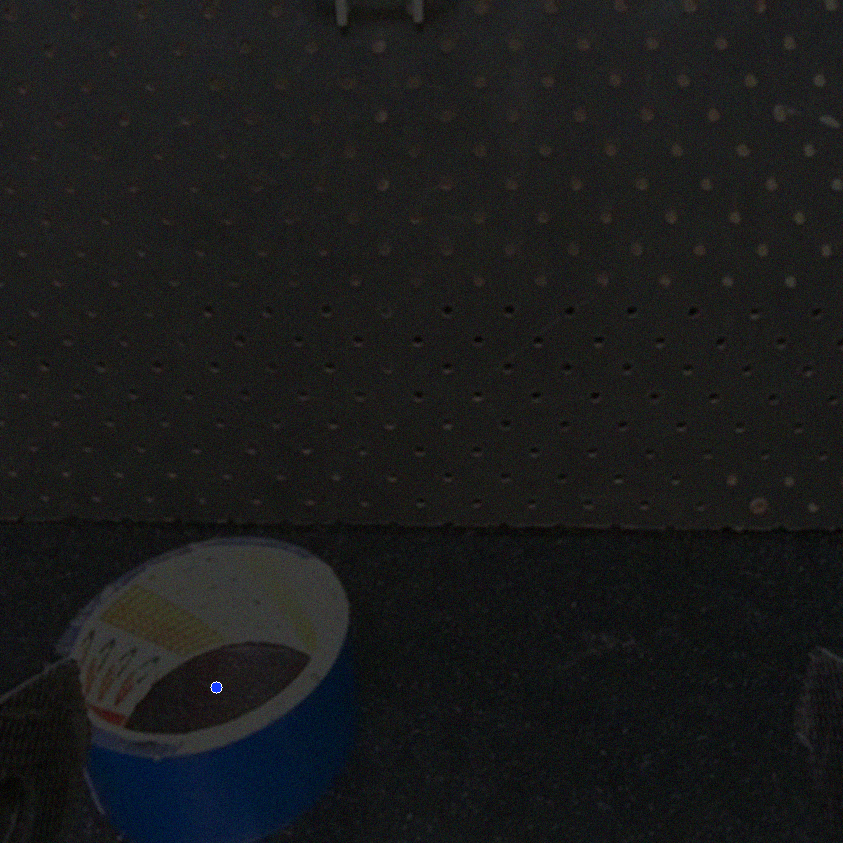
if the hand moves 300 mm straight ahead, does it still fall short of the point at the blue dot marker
No

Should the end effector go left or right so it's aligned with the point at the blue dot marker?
left

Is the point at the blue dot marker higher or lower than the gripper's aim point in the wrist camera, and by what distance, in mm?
down by 146

